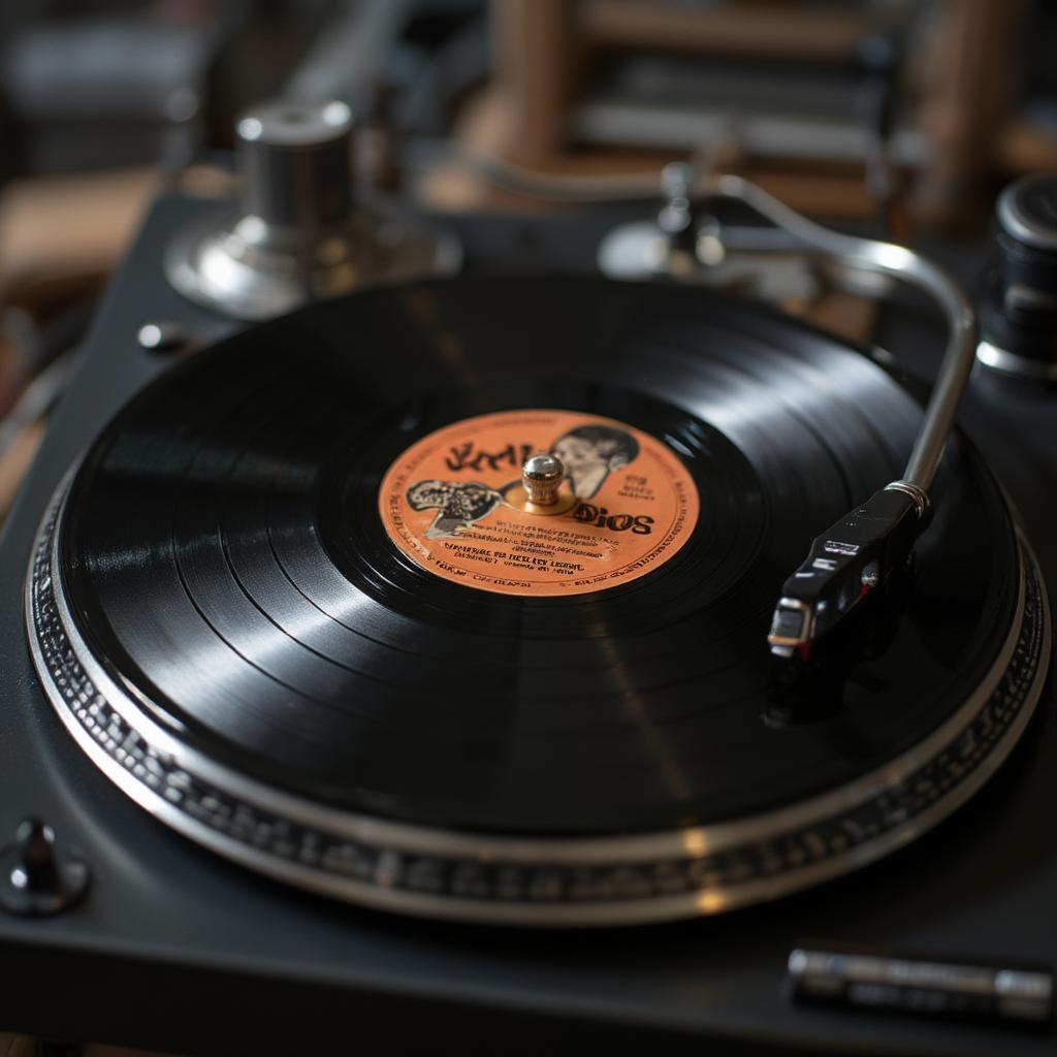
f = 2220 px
Taking its longest dimension, the orange record label seen at (531,540) measures about 0.104m.
The span of the silver knob seen at (300,222) along its longest direction is 0.109m.
The distance from the camera to the silver knob seen at (300,222) comes out to 0.851m.
Based on the photo, the length of the vinyl record seen at (497,618) is estimated at 0.304m.
